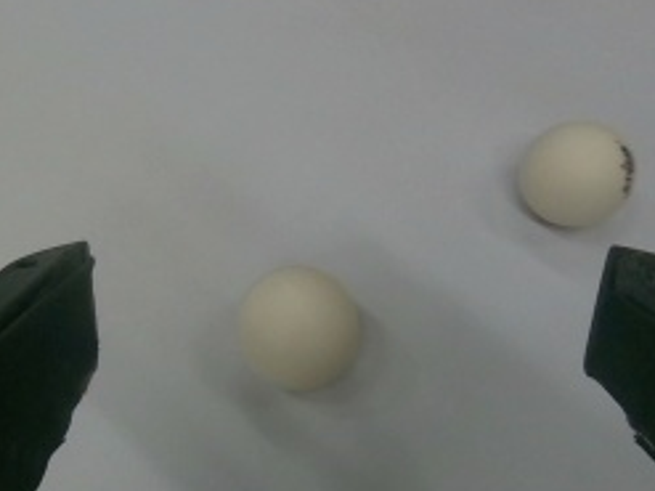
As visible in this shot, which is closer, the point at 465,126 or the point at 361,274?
the point at 361,274

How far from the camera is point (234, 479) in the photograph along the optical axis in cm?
18.4

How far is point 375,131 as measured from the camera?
0.857 feet

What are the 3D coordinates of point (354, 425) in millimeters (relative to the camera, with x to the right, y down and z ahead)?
(8, 61, 196)

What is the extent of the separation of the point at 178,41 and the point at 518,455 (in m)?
0.235

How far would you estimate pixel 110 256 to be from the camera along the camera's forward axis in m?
0.220

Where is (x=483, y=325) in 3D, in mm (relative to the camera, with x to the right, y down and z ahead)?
(57, 29, 218)

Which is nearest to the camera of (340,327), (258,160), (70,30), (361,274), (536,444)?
(340,327)

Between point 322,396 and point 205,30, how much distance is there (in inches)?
7.58

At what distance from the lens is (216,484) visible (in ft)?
0.599

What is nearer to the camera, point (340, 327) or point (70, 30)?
point (340, 327)

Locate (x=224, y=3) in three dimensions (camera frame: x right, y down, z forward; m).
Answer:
(-0.055, -0.127, 0.297)

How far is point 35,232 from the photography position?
0.729ft

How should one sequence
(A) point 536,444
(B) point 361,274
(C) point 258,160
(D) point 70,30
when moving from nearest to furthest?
(A) point 536,444
(B) point 361,274
(C) point 258,160
(D) point 70,30

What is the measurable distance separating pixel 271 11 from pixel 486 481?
0.238 metres

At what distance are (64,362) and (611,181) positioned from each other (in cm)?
19.5

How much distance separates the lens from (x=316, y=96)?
0.883ft

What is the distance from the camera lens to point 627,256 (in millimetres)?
84

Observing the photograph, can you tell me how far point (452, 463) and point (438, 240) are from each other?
0.278 feet

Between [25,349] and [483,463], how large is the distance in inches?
6.48

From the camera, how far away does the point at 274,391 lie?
0.654ft

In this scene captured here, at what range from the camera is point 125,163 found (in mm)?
242

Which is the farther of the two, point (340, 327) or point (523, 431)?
point (523, 431)
